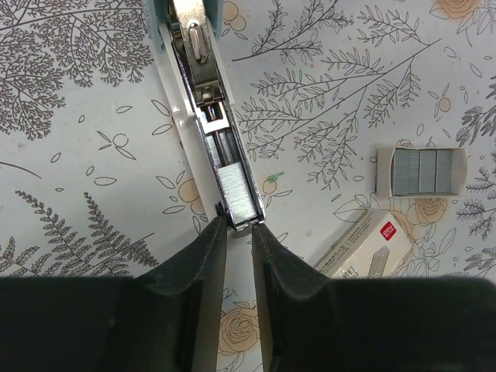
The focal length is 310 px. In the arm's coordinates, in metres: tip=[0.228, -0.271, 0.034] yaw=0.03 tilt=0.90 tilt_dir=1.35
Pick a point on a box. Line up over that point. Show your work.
Box: at (438, 176)
Going straight down, the gripper lands at: (239, 225)
Error right in the picture: about 0.132 m
Error up in the picture: about 0.025 m
Picture right, in the arm's axes = (cos(yaw), sin(yaw)) = (cos(0.03), sin(0.03)) = (1.000, 0.030)
Picture up, in the arm's axes = (-sin(yaw), cos(yaw)) = (-0.030, 1.000)
Move = error right * picture right + error up * picture up = 0.132 * (1.000, 0.030) + 0.025 * (-0.030, 1.000) = (0.131, 0.029) m
Goal = tip + move = (0.228, -0.271) + (0.131, 0.029) = (0.359, -0.242) m
Length of the move = sqrt(0.131^2 + 0.029^2) = 0.134 m
Lined up before moving (within 0.02 m)? 0.134 >= 0.02, so no
